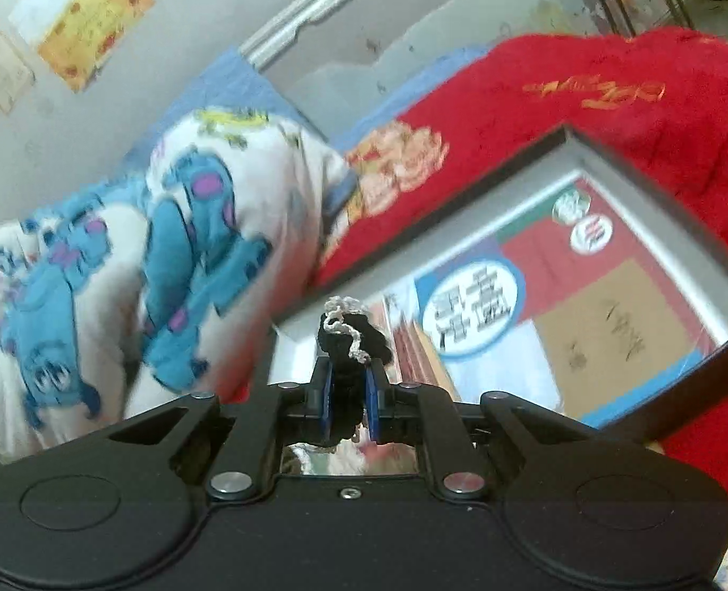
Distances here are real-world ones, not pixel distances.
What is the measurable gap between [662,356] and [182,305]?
40.9 cm

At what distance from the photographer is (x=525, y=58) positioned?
0.463 metres

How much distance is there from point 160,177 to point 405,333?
0.353 meters

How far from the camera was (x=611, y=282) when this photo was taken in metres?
0.188

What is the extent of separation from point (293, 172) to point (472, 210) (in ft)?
0.811

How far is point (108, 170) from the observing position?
0.975 meters

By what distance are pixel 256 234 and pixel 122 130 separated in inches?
35.89

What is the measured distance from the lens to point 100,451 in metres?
0.057

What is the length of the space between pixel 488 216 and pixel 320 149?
335 mm

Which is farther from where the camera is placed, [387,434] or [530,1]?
[530,1]

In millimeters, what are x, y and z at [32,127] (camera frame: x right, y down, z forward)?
(-1047, -513, 833)

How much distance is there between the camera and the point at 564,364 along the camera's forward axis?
0.600ft

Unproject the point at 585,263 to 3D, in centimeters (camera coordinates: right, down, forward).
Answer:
(13.1, -1.7, 20.9)

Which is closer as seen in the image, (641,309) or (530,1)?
(641,309)

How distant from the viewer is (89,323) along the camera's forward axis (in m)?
0.359

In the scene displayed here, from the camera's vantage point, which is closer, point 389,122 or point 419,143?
point 419,143

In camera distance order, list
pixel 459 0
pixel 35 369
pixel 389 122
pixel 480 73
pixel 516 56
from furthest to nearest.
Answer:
pixel 459 0
pixel 389 122
pixel 480 73
pixel 516 56
pixel 35 369

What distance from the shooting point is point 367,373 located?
0.402ft

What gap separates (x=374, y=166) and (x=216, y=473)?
0.555 meters

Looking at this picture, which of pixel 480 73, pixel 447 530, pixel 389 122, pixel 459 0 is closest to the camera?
pixel 447 530

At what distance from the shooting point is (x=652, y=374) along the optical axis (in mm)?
143

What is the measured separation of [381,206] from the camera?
455 millimetres

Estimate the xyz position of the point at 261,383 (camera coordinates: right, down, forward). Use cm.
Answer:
(-8.6, 7.5, 32.3)
